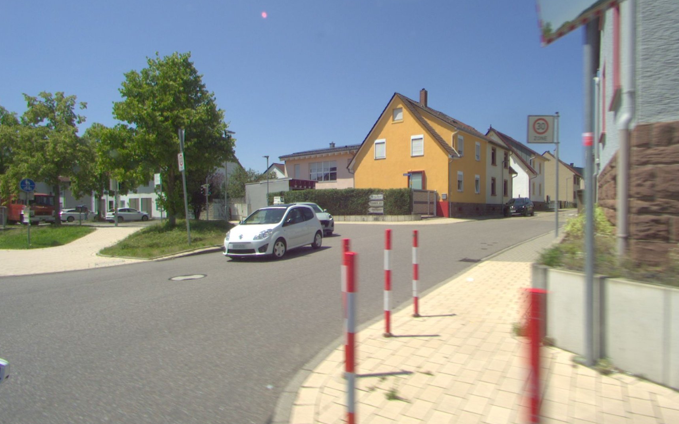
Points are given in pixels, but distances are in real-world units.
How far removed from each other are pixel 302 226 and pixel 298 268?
3.13 metres

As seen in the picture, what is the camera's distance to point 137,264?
37.5ft

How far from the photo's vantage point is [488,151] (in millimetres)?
35383

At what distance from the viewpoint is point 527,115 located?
27.5 feet

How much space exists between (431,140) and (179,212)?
18.9 meters

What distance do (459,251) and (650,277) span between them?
828 centimetres

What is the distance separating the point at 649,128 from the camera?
3.73 meters

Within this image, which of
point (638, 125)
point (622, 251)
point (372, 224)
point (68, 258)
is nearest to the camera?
point (638, 125)

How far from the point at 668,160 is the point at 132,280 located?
29.9 ft

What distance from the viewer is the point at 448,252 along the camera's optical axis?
11.3 meters

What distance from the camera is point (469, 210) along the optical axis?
3193 cm

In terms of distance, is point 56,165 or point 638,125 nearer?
point 638,125

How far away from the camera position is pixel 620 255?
4257mm

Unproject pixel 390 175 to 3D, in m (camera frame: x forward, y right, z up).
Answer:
(32.00, 4.21, 2.92)

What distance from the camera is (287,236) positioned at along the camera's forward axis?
11.1 metres

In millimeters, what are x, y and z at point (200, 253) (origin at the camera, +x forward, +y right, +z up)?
(13078, -4570, -1326)

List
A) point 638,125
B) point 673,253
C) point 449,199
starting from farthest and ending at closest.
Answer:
point 449,199 > point 638,125 > point 673,253

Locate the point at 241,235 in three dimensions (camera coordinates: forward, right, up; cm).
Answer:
(1068, -263, -62)

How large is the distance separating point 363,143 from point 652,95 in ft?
98.6

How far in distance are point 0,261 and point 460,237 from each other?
15930 millimetres

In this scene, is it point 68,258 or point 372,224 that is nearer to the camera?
point 68,258

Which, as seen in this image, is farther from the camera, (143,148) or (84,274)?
(143,148)

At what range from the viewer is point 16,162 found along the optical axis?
26478 millimetres
